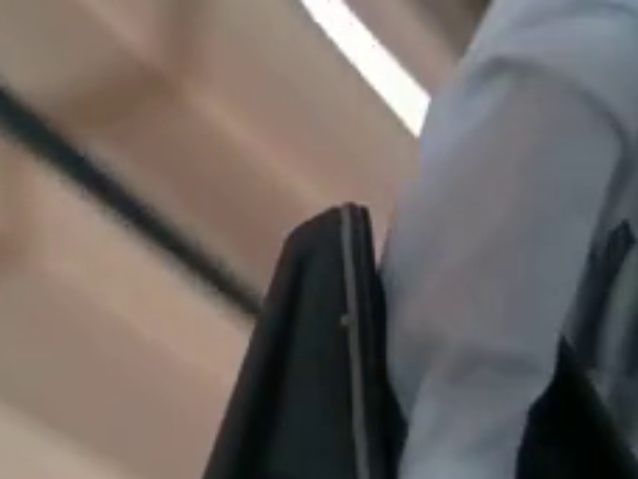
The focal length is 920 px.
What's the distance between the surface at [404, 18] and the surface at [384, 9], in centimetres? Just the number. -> 1.6
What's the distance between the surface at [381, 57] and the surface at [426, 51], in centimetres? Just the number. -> 3.3
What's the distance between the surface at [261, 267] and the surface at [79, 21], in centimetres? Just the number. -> 24.5
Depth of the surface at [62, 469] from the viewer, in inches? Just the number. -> 30.2
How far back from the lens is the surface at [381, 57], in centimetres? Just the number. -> 68.5
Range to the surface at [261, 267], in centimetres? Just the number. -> 76.8
